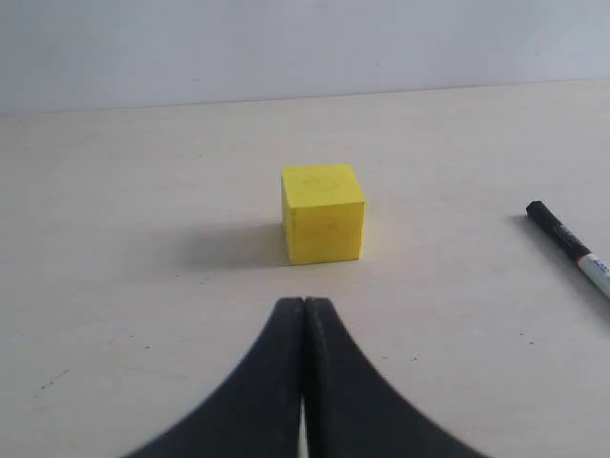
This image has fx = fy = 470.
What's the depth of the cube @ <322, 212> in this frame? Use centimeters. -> ~35.1 centimeters
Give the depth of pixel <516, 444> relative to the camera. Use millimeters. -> ~264 millimeters
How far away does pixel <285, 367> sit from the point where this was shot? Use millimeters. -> ~83 millimeters
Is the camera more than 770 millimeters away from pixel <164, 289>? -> nope
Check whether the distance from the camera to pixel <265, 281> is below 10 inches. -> nope
